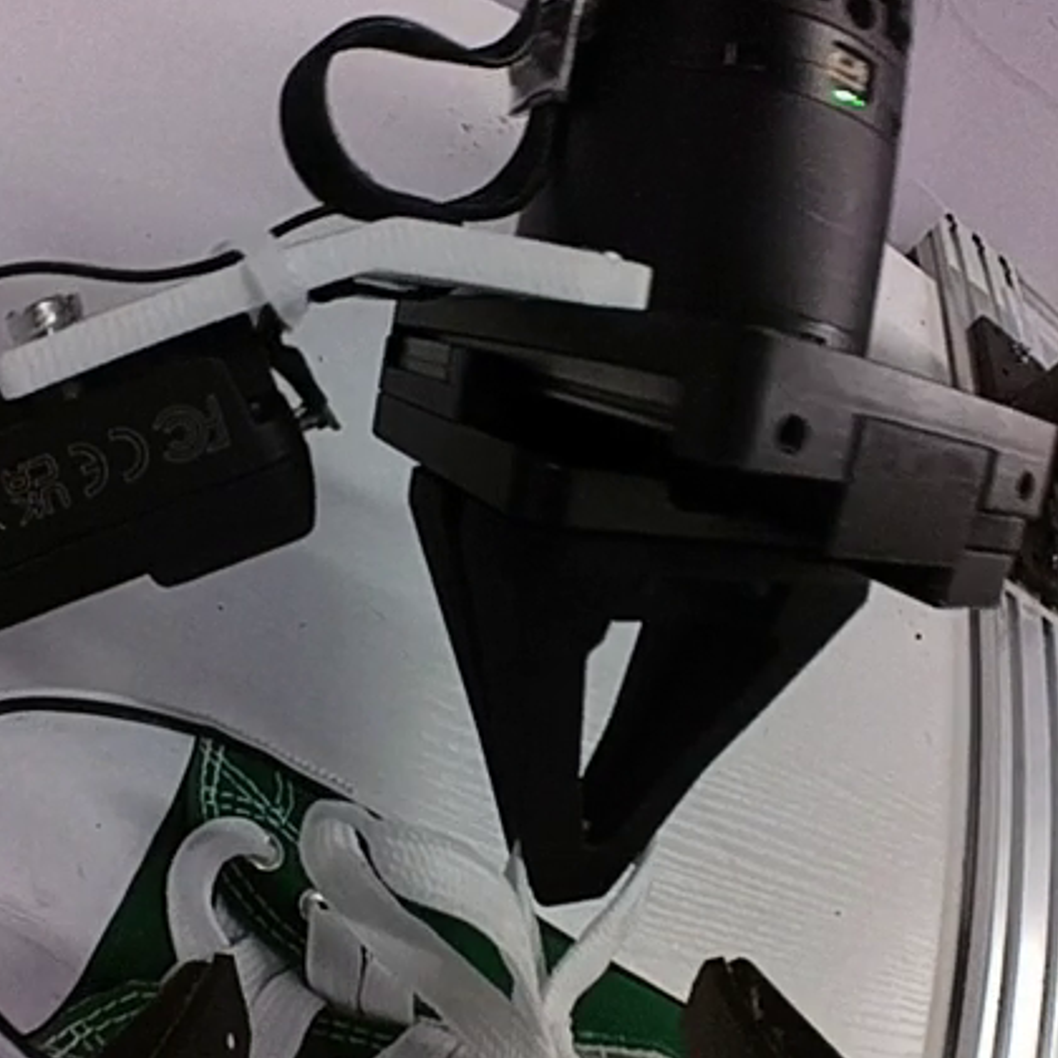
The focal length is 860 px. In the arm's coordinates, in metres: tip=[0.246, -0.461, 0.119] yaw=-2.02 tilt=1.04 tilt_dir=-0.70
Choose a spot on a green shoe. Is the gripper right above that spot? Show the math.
Green shoe: at (76, 845)
Where the gripper would land: (358, 1006)
Gap right in the image ≈ -0.053 m
Gap up in the image ≈ 0.025 m
Image right, in the arm's axes = (cos(yaw), sin(yaw)) = (cos(-2.02), sin(-2.02)) = (-0.434, -0.901)
Image up, in the arm's axes = (-sin(yaw), cos(yaw)) = (0.901, -0.434)
Move = gap right * image right + gap up * image up = -0.053 * (-0.434, -0.901) + 0.025 * (0.901, -0.434) = (0.046, 0.037) m
Target = tip + move = (0.246, -0.461) + (0.046, 0.037) = (0.292, -0.424) m
Length of the move = sqrt(0.046^2 + 0.037^2) = 0.059 m
Lined up (within 0.02 m)? 0.059 >= 0.02, so no
